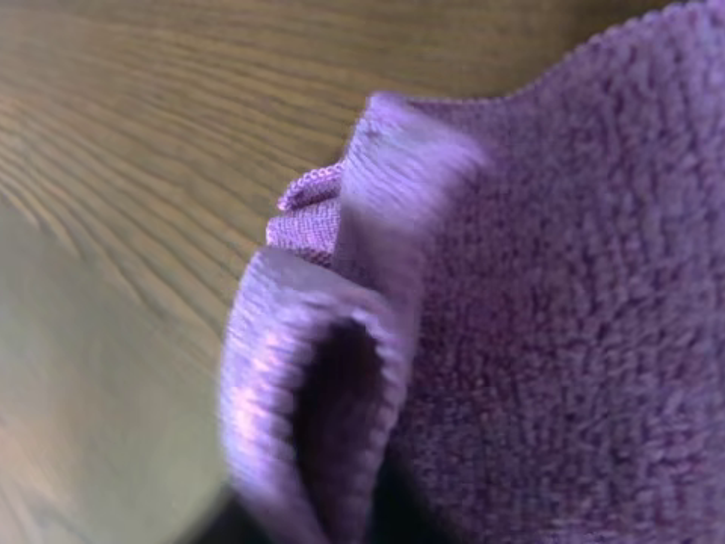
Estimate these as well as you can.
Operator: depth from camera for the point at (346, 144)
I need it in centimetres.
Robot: 18 cm.
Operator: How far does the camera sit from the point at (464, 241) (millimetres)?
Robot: 131 mm.
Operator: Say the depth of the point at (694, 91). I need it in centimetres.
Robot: 11 cm.
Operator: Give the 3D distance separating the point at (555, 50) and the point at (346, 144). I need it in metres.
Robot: 0.07 m.
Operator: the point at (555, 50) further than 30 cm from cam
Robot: No.
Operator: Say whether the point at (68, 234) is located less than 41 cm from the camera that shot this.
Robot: Yes.
